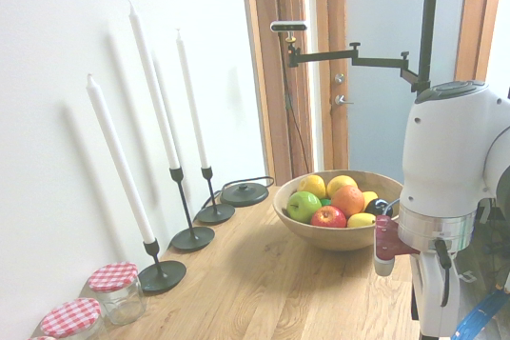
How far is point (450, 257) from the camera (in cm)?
42.4
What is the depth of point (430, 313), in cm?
40.1
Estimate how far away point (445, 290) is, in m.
0.379
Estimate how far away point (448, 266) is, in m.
0.382
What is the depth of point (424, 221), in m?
0.416
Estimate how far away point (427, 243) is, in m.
0.426
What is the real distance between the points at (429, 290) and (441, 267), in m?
0.028
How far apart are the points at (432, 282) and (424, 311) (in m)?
0.035
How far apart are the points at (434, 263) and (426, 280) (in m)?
0.026
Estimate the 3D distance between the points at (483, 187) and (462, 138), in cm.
7.6
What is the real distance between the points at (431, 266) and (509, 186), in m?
0.120
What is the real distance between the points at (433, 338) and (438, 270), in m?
0.116
